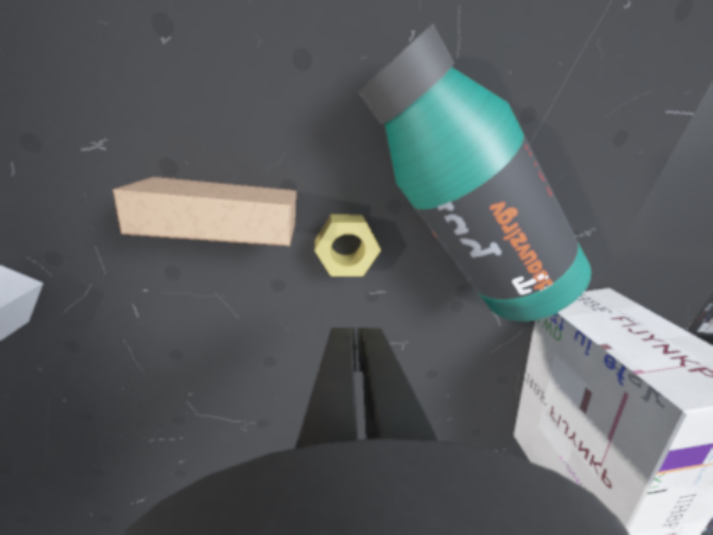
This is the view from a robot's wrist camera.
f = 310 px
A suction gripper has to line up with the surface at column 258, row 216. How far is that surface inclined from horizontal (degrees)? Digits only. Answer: 0
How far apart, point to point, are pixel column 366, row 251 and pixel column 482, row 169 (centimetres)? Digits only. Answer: 6.1
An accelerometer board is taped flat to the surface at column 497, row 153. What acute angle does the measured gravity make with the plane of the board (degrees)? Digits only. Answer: 76
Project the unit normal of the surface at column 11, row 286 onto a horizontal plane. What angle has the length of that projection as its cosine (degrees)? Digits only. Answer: 0
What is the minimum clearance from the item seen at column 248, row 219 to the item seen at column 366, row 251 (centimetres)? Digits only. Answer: 1.2
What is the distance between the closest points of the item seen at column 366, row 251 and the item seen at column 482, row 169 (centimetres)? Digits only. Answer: 2.1
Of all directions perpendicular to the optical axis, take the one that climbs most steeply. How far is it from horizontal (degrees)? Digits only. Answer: 25
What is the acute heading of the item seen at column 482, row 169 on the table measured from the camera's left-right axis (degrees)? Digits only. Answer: 51
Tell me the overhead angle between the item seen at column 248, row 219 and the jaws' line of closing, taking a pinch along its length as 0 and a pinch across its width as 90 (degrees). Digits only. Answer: 5
